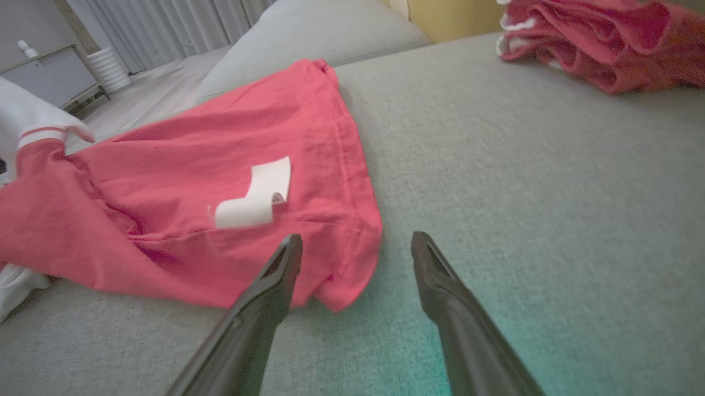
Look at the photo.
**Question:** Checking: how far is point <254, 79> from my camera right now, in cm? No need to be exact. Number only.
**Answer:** 56

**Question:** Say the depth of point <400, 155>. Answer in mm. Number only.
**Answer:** 184

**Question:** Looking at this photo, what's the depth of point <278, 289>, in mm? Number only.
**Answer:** 81

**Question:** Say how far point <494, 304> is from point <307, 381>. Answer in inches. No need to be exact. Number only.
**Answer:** 3

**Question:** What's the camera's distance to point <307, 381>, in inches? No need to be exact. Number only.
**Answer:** 4

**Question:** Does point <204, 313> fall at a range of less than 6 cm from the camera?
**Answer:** no

